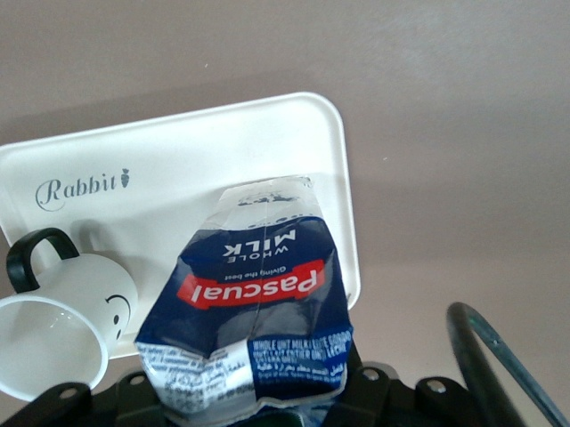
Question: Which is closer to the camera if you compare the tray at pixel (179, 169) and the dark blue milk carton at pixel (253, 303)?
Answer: the dark blue milk carton

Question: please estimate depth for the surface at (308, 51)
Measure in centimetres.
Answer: roughly 28.2 centimetres

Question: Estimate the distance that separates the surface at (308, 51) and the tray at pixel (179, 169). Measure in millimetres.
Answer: roughly 148 millimetres

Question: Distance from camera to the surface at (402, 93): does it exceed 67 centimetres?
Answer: no

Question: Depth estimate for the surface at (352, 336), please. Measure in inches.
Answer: roughly 4.3 inches

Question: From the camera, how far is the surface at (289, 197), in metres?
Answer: roughly 0.225 metres

